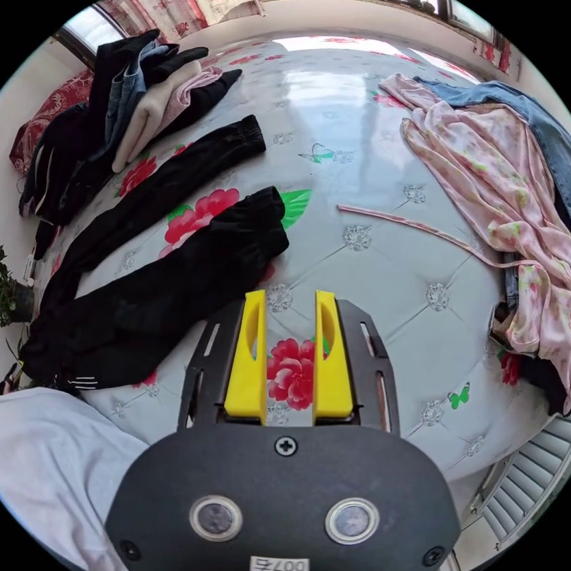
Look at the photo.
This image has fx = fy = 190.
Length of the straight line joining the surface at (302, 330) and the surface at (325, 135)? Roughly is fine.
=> Somewhere around 0.32m.
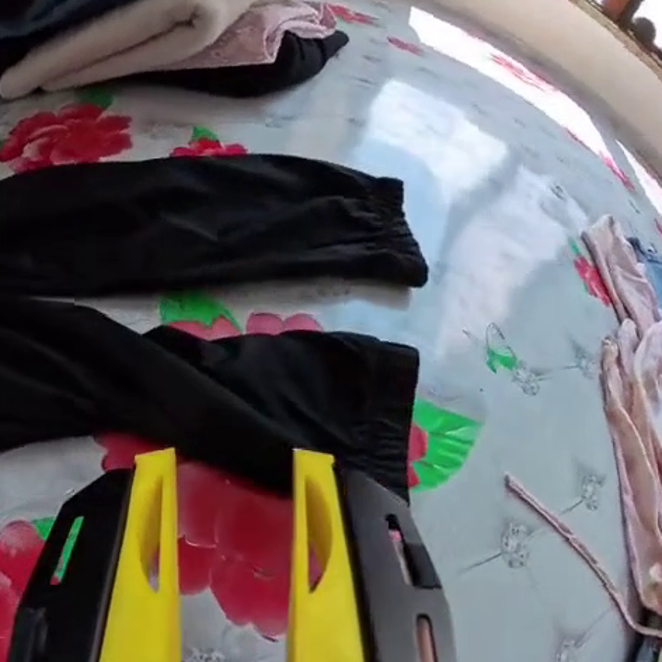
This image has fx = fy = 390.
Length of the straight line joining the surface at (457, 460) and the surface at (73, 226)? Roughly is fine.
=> Somewhere around 0.33m.
